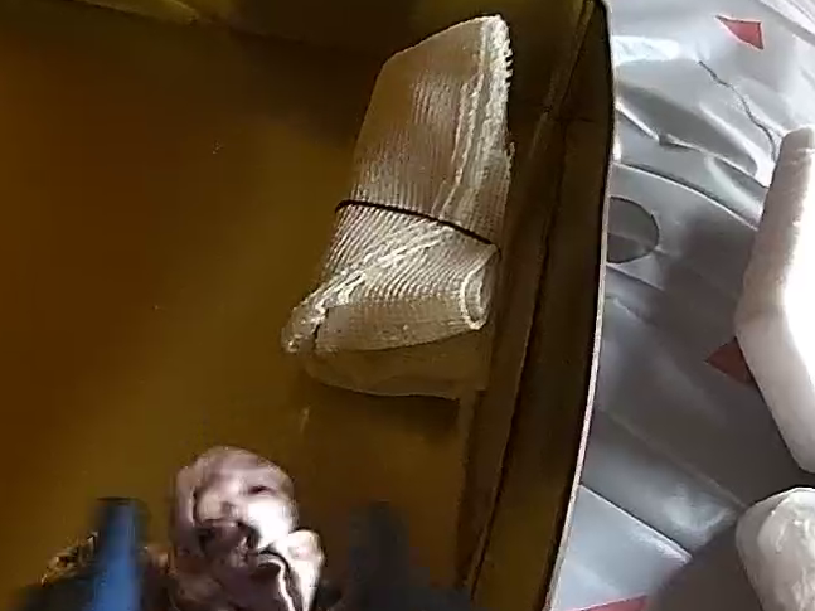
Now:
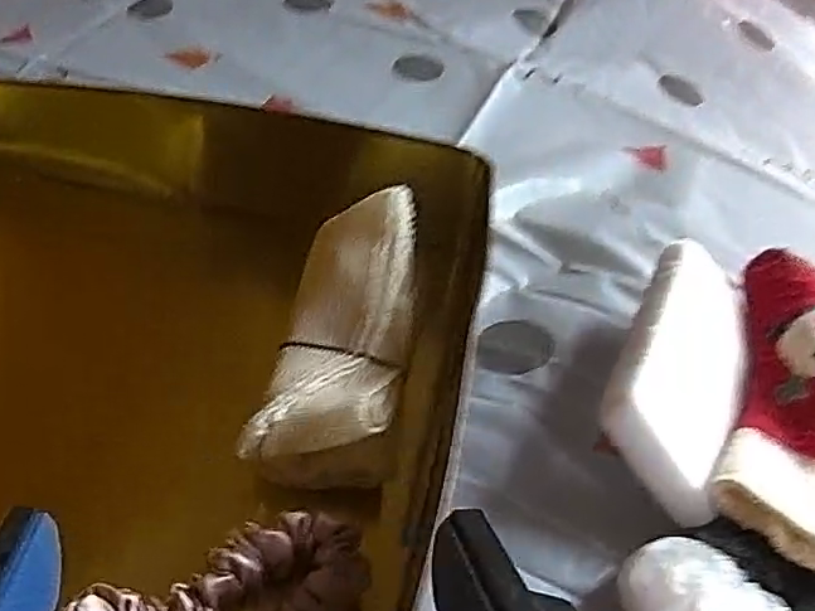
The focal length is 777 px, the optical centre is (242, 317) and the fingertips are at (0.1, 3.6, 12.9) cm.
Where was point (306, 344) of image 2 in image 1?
[374, 205]
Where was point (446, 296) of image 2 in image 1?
[529, 158]
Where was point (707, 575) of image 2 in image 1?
out of view
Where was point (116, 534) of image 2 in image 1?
[118, 445]
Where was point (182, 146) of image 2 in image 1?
out of view
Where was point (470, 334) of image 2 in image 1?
[603, 206]
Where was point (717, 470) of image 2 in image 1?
out of view
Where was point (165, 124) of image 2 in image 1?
out of view
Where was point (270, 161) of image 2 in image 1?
out of view
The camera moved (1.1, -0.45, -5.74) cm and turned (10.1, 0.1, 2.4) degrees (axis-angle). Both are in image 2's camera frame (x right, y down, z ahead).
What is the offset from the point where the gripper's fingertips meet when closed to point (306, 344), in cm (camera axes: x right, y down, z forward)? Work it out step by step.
In image 1: (374, 205)
Lens distortion: small
Without the rotation = (374, 205) rotated by (-10.1, -0.1, -2.4) degrees = (369, 337)
Shift in x = 369 - 306 = 63 px
Pixels from centre = 369 - 242 = 127 px
Depth = (focal length · move right - pixels from centre · move ahead) / shift = (777 · 1.1 - 127 · (-5.74)) / 63 = (854.7 - (-728.98)) / 63 = 1583.68 / 63 = 25.1 cm
Right of the camera = (x - centre x) · depth / focal length = (306 - 242) · 25.1 / 777 = 2.1 cm
Down from the camera = (y - centre y) · depth / focal length = (344 - 317) · 25.1 / 777 = 0.9 cm
From the fingertips = (right, down, depth) - fingertips = (2.1, 0.9, 25.1) - (0.1, 3.6, 12.9) = (2.0, -2.7, 12.2) cm
Between the fingers? no
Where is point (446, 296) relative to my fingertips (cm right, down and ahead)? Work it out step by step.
In image 1: (529, 158)
Lens distortion: too large to triangulate
Depth by eye ≈ 25.0 cm
Right of the camera = (x - centre x) · depth / focal length = (446 - 242) · 25.0 / 777 = 6.6 cm
Down from the camera = (y - centre y) · depth / focal length = (296 - 317) · 25.0 / 777 = -0.7 cm
From the fingertips = (right, down, depth) - fingertips = (6.6, -0.7, 25.0) - (0.1, 3.6, 12.9) = (6.5, -4.3, 12.1) cm
Between the fingers? no
